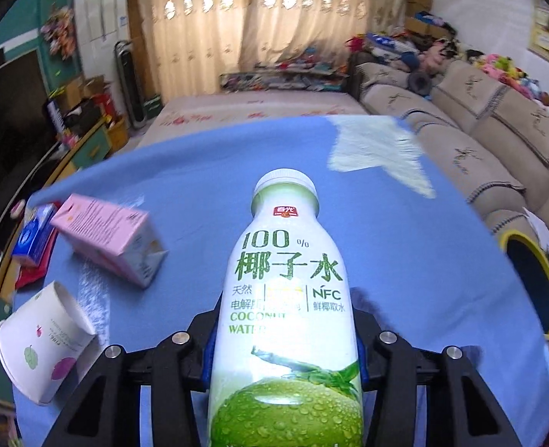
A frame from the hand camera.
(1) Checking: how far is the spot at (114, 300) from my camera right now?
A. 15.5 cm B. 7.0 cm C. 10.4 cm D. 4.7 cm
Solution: A
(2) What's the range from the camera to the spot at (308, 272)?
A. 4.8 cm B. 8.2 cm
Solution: B
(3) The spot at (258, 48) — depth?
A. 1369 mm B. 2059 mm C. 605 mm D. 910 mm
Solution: B
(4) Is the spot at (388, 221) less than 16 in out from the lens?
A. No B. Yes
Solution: B
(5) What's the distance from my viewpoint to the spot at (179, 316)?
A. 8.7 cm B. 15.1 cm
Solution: B
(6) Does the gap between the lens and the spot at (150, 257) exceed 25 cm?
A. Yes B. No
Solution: B
